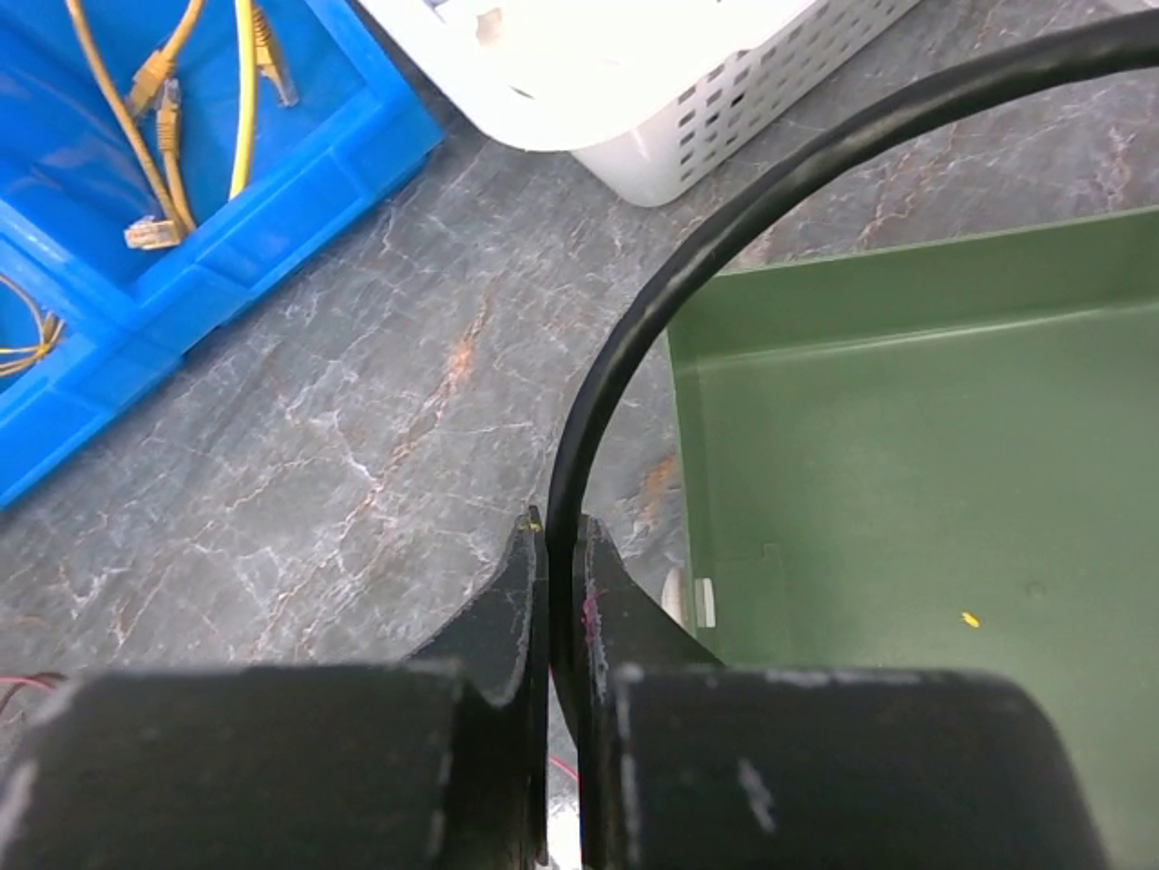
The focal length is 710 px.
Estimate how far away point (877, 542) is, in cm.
22.7
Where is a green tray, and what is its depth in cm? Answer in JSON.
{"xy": [919, 426], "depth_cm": 23.2}
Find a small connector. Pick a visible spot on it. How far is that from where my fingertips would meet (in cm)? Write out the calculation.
Where the fingertips would meet: at (566, 535), depth: about 14.9 cm
Small connector: at (151, 234), depth: about 26.4 cm
Ahead = object depth - fingertip depth = 26.4 - 14.9 = 11.5 cm
Right of the fingertips: about -15.8 cm
Down from the fingertips: about -9.7 cm
Distance = sqrt(ahead^2 + right^2 + down^2) = sqrt(11.5^2 + (-15.8)^2 + (-9.7)^2) = 21.8 cm
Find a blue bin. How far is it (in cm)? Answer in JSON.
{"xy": [355, 136], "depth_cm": 27.4}
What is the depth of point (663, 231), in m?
0.283
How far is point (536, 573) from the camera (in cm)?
10.9
